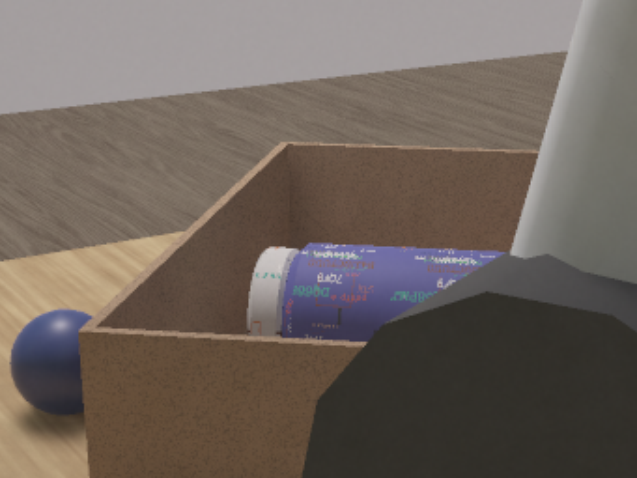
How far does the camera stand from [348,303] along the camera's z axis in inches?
24.06

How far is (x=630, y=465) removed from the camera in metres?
0.221

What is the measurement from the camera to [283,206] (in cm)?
79.0

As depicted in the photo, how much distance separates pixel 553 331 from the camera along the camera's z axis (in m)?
0.223

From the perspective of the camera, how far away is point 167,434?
1.721 ft

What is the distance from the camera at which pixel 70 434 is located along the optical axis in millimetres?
618

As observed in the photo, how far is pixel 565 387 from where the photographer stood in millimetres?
224
